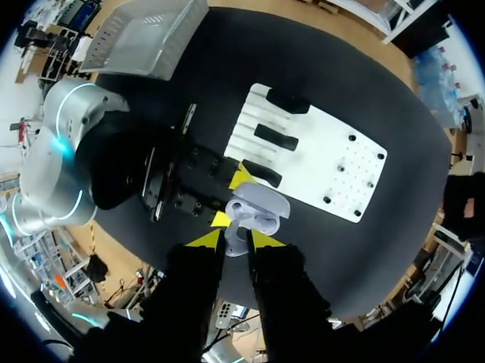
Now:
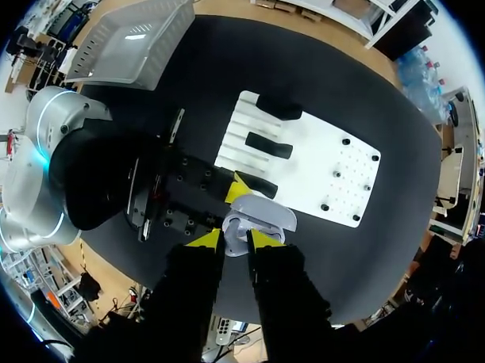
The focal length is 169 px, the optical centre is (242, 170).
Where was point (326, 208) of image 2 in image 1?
[328, 200]
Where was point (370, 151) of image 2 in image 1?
[376, 149]
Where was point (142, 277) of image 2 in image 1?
[151, 256]
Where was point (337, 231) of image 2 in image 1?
[338, 225]
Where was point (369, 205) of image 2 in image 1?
[371, 202]
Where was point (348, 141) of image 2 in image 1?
[354, 137]
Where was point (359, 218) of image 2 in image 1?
[360, 214]
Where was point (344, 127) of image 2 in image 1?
[352, 123]
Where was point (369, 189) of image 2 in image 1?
[372, 186]
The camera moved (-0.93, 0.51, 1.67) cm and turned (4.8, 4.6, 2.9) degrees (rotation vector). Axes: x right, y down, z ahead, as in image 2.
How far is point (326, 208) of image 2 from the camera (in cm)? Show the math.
In image 1: (328, 200)
Lens distortion: too large to triangulate
Estimated depth ~ 25.4 cm
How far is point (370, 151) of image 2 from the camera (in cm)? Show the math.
In image 1: (376, 149)
Lens distortion: too large to triangulate
Estimated depth ~ 25.2 cm
